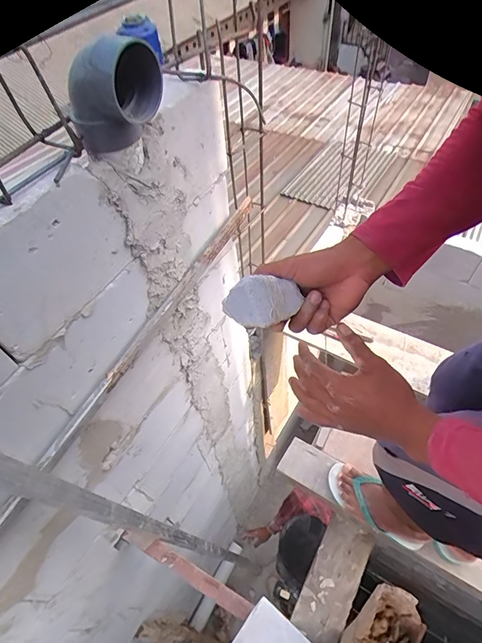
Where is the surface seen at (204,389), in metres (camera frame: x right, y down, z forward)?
(-0.112, 0.209, 1.191)

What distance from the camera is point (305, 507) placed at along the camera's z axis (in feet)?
5.137

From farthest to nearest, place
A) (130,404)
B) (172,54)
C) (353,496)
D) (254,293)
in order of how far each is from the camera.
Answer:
(353,496), (130,404), (172,54), (254,293)

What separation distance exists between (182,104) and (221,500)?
1777 millimetres

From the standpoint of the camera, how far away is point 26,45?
1.418 feet

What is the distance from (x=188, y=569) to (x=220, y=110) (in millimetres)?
1142

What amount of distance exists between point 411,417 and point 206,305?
664 millimetres

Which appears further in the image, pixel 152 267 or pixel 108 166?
pixel 152 267

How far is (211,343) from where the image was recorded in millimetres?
1111

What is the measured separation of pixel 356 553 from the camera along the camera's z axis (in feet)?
3.305

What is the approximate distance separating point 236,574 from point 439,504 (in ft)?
7.715

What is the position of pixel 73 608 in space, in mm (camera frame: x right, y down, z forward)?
(-433, 741, 994)

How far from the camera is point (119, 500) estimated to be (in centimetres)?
100.2

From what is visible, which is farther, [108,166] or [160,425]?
[160,425]

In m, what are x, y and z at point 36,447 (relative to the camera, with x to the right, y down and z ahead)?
(-0.349, 0.215, 0.655)

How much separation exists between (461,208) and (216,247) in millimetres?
549

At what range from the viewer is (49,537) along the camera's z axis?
79.1 centimetres

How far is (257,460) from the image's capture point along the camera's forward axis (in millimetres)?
2343

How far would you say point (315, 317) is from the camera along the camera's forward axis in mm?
444

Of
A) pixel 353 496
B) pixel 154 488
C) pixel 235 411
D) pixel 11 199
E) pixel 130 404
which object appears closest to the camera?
pixel 11 199

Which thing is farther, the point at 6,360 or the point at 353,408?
the point at 6,360

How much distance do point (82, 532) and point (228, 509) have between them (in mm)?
1372

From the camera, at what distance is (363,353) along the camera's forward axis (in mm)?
450
